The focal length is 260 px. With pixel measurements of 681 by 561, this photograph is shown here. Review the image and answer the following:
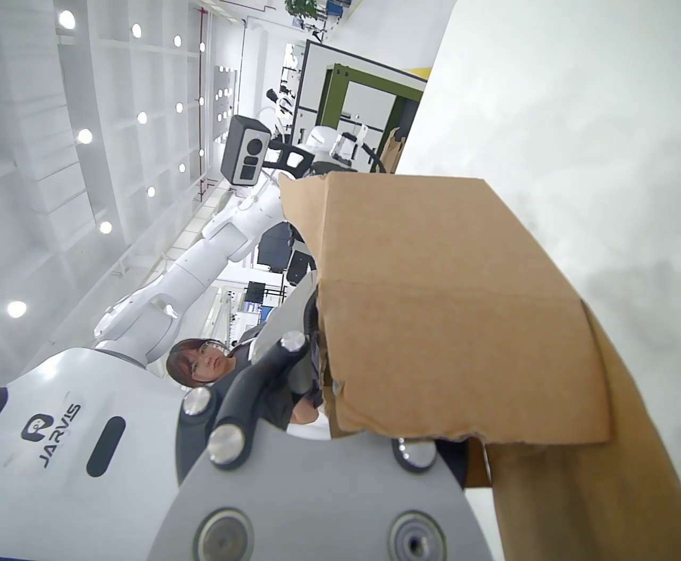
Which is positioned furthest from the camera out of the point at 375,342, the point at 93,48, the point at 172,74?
the point at 172,74

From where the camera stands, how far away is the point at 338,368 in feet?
0.198

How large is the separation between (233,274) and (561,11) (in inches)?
247.91

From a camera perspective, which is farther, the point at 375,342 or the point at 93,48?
the point at 93,48

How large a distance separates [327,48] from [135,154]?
4978 millimetres

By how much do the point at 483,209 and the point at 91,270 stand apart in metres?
5.708

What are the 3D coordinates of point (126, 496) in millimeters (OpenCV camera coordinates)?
(-247, 279, 261)

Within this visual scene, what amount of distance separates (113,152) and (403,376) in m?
5.760

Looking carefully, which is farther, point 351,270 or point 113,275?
point 113,275

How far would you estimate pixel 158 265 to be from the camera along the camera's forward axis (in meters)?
5.319

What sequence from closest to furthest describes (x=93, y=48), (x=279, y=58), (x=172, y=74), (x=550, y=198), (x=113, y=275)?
(x=550, y=198) < (x=93, y=48) < (x=113, y=275) < (x=172, y=74) < (x=279, y=58)

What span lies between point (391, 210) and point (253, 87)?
7251 millimetres

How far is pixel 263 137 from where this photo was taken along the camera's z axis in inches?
9.94

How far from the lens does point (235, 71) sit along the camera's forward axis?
5.726 metres

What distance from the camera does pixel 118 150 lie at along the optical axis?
4.105m

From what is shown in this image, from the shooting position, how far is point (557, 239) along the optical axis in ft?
0.761

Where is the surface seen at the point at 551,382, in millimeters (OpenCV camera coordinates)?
(57, 31, 61)

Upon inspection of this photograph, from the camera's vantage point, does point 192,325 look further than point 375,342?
Yes

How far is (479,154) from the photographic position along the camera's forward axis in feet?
1.127

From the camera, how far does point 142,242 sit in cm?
498.6

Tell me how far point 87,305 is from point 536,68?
18.318ft

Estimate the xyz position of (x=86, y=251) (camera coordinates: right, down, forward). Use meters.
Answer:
(-4.063, -0.197, 3.878)

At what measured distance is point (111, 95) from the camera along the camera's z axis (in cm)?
372.3
